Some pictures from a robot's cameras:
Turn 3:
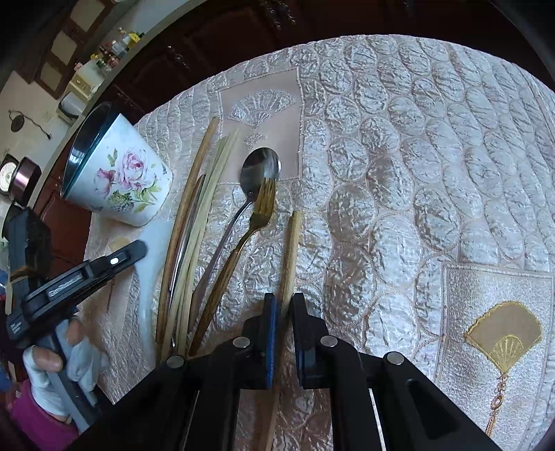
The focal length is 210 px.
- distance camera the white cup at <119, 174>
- 0.163m
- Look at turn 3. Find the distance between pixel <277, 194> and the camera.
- 0.160m
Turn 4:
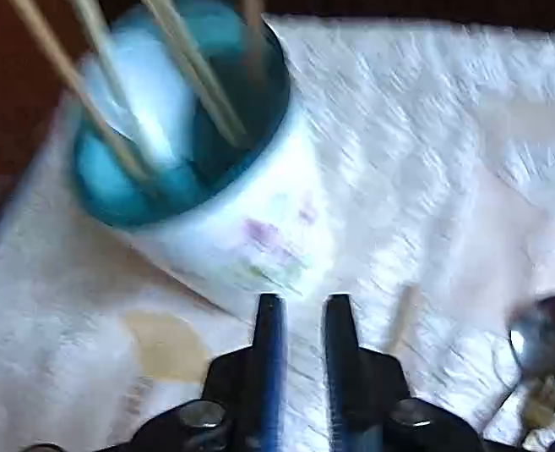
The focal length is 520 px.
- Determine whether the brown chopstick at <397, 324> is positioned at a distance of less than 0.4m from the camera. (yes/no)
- Yes
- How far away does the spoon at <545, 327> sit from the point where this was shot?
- 0.218m
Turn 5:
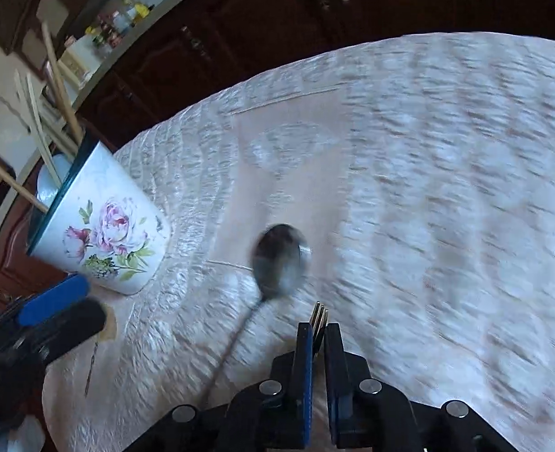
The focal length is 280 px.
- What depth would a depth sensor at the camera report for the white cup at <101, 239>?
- 0.187m
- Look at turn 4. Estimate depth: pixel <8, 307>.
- 0.361m
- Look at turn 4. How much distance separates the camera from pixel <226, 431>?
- 0.078m
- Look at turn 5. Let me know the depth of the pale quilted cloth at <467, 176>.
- 0.124m
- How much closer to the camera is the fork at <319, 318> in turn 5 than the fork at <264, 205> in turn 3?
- 0.024m
